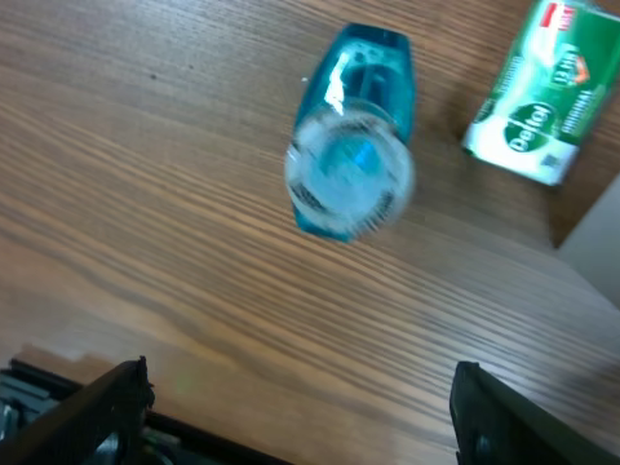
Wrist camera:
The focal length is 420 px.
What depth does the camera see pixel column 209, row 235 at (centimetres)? The depth is 30.8 centimetres.
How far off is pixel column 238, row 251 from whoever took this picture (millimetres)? Roughly 311 millimetres.
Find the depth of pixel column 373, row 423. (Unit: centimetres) That's 36.0 centimetres.
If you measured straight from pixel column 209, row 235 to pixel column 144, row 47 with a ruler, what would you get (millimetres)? approx 132 millimetres
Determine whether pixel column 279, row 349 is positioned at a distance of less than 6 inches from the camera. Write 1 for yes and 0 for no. 0
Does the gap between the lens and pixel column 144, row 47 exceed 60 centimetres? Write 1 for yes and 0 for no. 0
